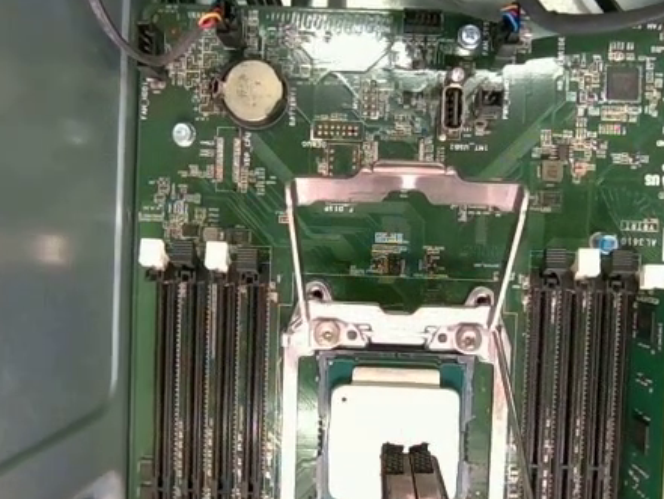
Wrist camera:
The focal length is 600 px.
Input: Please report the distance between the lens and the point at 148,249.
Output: about 7.5 inches
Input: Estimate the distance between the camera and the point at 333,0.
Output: about 8.7 inches
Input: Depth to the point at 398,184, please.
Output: about 7.7 inches
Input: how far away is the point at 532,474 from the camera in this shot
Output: about 7.7 inches
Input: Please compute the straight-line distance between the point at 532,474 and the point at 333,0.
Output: about 7.2 inches
